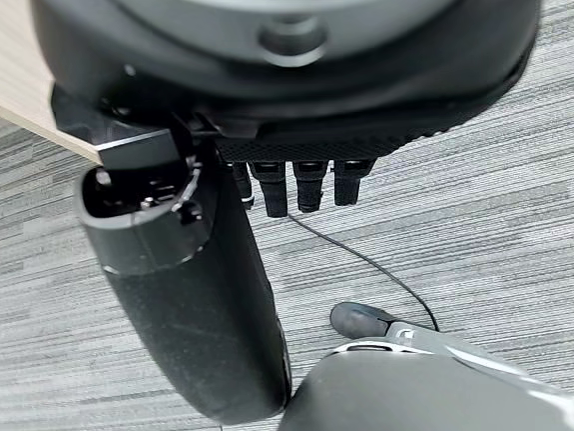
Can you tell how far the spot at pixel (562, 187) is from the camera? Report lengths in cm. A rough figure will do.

Looks like 53 cm.

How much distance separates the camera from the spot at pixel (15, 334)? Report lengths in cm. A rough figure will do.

Approximately 74 cm.

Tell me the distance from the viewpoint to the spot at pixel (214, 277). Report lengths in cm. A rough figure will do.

Somewhere near 6 cm.

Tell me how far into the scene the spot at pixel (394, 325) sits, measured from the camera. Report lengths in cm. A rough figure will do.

50 cm, roughly.

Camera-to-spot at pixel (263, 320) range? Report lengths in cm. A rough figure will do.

It's 8 cm away.

